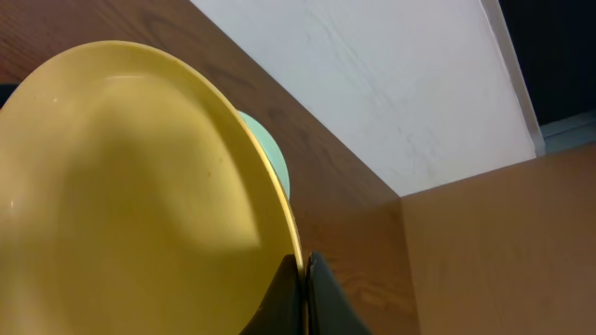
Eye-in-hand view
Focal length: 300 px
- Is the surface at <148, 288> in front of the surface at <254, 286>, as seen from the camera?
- no
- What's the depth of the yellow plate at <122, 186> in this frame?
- It's 146 mm away.
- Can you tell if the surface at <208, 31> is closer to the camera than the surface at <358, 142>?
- yes
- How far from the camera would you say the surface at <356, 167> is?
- Around 765 mm.
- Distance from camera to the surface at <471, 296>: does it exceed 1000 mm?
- no
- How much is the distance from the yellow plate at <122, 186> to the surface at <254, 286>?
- It's about 82 mm.
